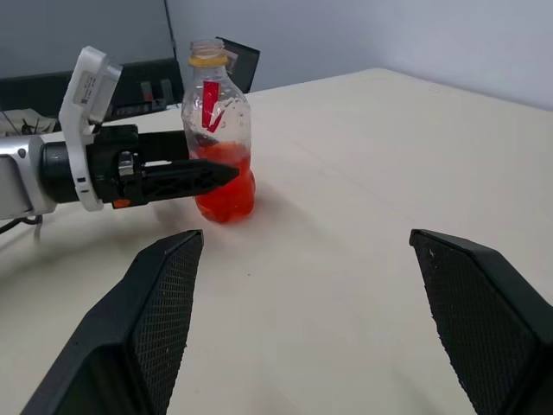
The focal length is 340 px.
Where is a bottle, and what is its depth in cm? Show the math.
Position in the image: (216, 107)
Opposite edges: (207, 40), (227, 221)
Apparent span = √((227 − 207)² + (221 − 40)²) = 182 px
Actual span ≈ 15.3 cm
Depth = focal length × actual span / apparent span = 340 × 15.3 / 182 = 28.6 cm
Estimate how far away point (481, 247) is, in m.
0.08
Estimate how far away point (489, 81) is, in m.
0.61
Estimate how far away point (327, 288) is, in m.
0.25
